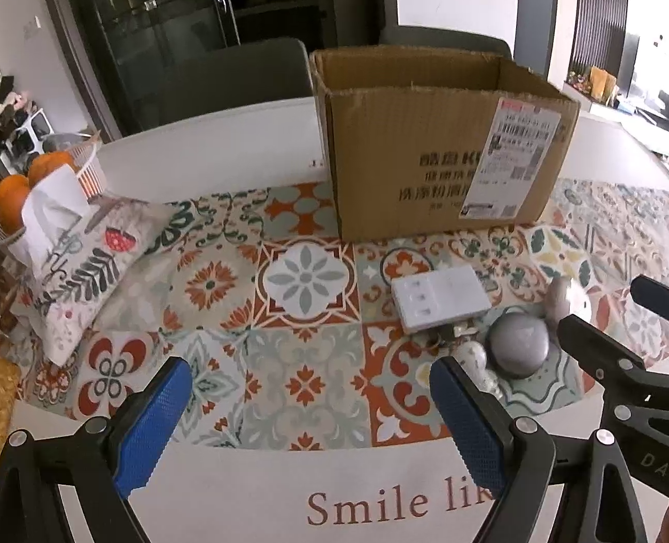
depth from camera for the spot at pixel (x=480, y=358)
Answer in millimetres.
202 mm.
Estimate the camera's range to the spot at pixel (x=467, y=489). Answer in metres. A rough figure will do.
0.17 m.
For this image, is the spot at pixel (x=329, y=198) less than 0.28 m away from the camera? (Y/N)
N.
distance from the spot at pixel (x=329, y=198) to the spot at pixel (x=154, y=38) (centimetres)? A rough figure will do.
151 cm.
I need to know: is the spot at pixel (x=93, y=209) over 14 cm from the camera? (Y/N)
Y.
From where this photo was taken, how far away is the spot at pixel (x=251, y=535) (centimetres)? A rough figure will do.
16 cm.
